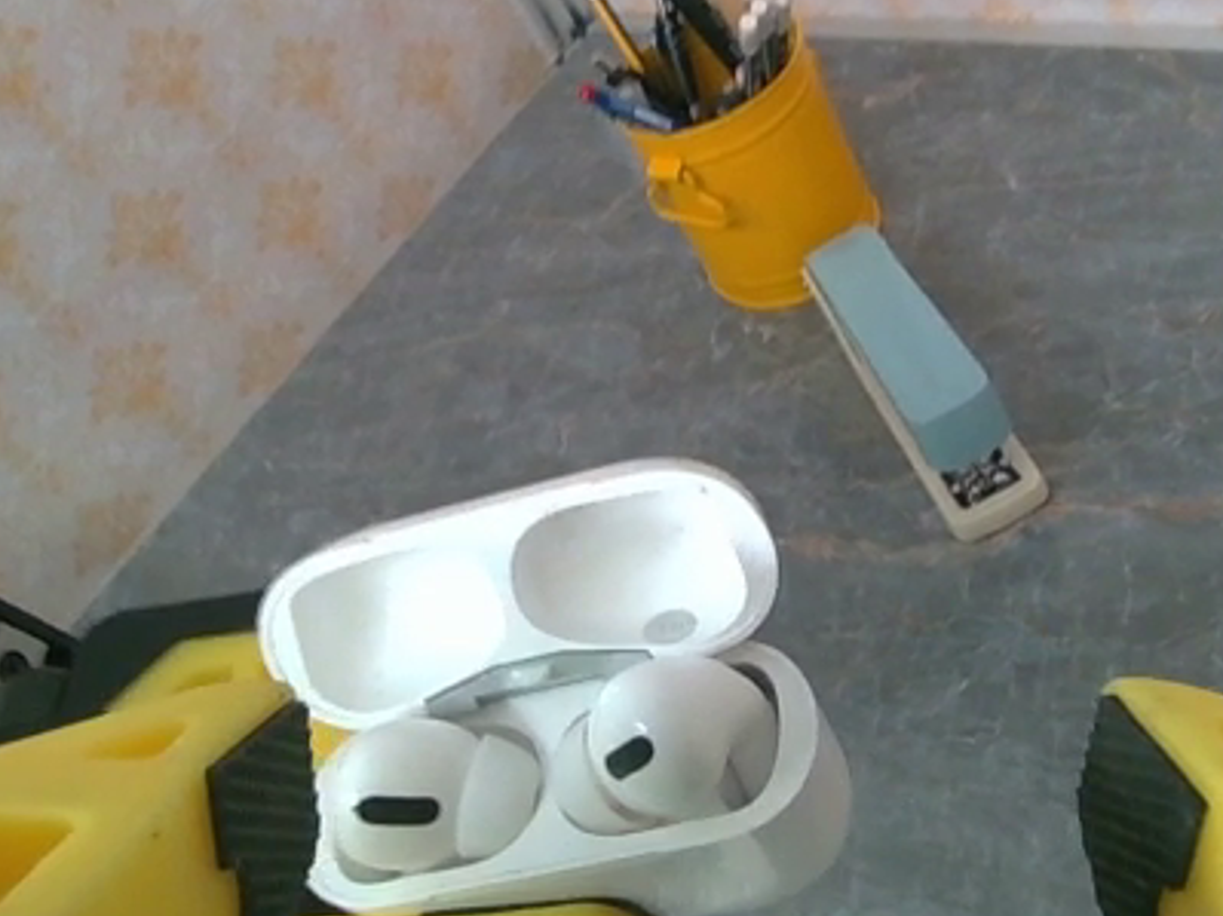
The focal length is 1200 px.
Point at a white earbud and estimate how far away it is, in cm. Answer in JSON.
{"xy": [418, 791], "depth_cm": 12.3}
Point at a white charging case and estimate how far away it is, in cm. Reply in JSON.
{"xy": [596, 571], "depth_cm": 13.4}
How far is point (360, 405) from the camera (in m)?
0.67
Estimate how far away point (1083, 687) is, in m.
0.40
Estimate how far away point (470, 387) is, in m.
0.64
